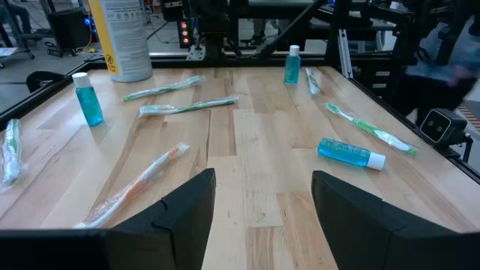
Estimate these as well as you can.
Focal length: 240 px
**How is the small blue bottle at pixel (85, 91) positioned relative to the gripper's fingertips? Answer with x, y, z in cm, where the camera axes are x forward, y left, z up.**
29.4, 27.2, 9.7

